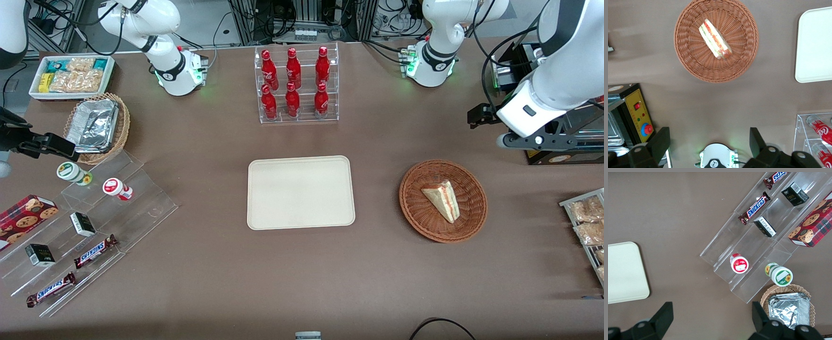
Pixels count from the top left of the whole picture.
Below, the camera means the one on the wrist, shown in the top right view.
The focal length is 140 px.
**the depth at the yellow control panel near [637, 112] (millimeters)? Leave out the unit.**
573

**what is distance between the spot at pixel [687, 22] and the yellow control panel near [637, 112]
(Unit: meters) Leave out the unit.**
0.422

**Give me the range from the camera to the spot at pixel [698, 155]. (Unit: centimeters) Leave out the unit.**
74.9

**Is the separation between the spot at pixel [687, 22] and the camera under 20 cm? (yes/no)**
No.

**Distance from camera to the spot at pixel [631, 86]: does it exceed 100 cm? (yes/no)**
No.

